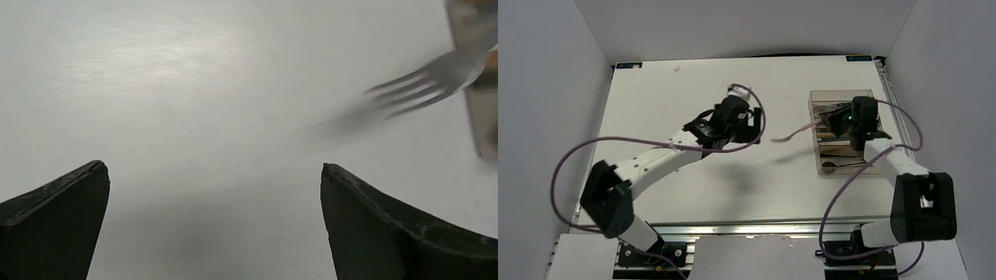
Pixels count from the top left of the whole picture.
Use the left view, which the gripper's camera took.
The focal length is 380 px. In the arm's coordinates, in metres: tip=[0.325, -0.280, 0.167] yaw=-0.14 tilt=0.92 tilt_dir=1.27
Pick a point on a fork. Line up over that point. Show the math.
Fork: at (430, 80)
Spot straight below the gripper: (180, 151)
Error right in the image ≈ 0.218 m
Error up in the image ≈ 0.062 m
Image right, in the arm's axes = (cos(yaw), sin(yaw)) = (cos(-0.14), sin(-0.14)) = (0.990, -0.140)
Image up, in the arm's axes = (-sin(yaw), cos(yaw)) = (0.140, 0.990)
Move = error right × image right + error up × image up = 0.218 × (0.990, -0.140) + 0.062 × (0.140, 0.990) = (0.224, 0.031) m
Target = tip + move = (0.325, -0.280) + (0.224, 0.031) = (0.549, -0.249) m
Length of the move = √(0.224² + 0.031²) = 0.226 m
Lined up to begin with (within 0.02 m)? 0.226 ≥ 0.02, so no
